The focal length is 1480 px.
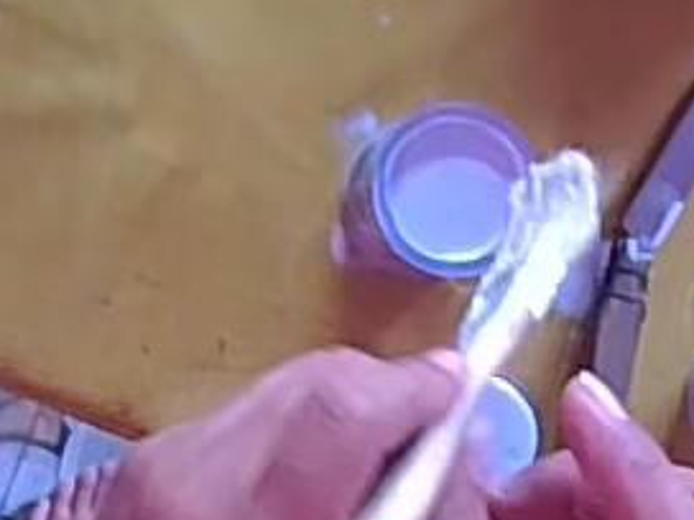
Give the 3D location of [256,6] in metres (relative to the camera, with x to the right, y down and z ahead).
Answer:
(-0.033, -0.091, 0.542)

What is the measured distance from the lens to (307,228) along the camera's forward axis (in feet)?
1.800

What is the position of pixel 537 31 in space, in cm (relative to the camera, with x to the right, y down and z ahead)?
(7.0, -8.4, 56.1)

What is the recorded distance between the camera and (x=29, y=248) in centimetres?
53.3

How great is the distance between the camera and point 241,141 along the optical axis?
0.543 meters

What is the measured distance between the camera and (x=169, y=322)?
543 mm

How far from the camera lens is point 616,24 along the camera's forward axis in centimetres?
56.1

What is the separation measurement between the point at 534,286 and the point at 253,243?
0.183 m

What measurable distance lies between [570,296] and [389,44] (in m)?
0.115

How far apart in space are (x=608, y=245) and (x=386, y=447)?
10.17 inches

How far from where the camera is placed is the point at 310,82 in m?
0.548

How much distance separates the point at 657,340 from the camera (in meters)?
0.564

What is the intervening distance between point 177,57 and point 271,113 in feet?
0.129

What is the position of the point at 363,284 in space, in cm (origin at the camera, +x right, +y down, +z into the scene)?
(0.6, 0.9, 54.9)

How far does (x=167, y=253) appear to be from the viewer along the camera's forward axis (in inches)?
21.31

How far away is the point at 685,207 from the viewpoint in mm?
569

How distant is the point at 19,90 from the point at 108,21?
0.040 m
